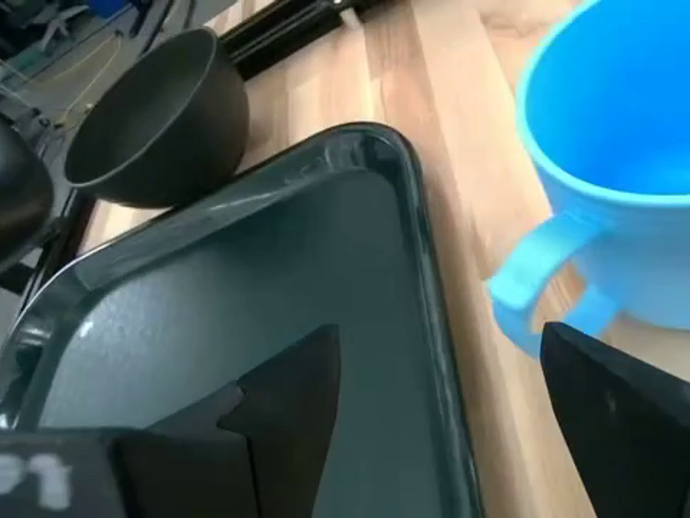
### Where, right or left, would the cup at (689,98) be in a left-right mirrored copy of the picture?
left

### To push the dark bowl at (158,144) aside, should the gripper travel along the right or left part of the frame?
left

